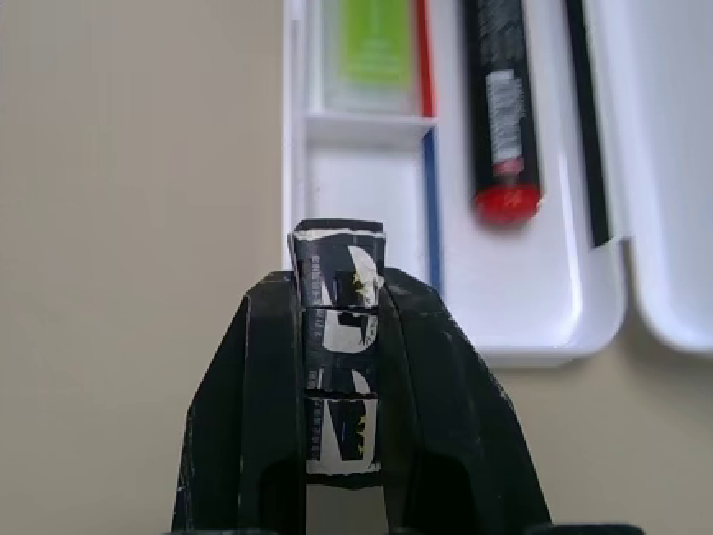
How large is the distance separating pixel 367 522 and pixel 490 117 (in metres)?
0.110

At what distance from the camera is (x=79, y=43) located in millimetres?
166

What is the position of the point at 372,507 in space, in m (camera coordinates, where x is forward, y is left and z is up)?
(0.162, -0.004, -0.060)

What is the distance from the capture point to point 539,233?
186 mm

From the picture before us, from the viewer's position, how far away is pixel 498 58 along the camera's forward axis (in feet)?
0.596

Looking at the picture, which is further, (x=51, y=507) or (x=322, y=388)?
(x=51, y=507)

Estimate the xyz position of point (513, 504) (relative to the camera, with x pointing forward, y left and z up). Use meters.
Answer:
(0.076, -0.018, -0.027)

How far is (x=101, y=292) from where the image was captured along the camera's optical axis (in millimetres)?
155

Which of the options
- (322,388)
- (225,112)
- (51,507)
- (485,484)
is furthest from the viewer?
(225,112)

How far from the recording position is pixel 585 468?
18.1 centimetres

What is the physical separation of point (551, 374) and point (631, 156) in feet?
0.214

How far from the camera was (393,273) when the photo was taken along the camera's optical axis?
119mm

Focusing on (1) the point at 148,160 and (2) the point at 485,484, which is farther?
(1) the point at 148,160

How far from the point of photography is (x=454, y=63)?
191 millimetres

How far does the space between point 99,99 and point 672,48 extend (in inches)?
6.13

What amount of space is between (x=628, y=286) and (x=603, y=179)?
0.104 ft

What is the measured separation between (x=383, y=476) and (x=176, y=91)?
11.8cm

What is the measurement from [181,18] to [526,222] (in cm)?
11.2

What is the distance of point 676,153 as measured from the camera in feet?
0.589

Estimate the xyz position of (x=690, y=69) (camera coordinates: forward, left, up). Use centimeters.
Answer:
(17.9, -8.8, 5.2)

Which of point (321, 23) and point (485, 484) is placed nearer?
point (485, 484)

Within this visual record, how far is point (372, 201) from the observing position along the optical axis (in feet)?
0.579

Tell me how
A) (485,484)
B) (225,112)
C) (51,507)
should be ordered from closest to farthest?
(485,484), (51,507), (225,112)
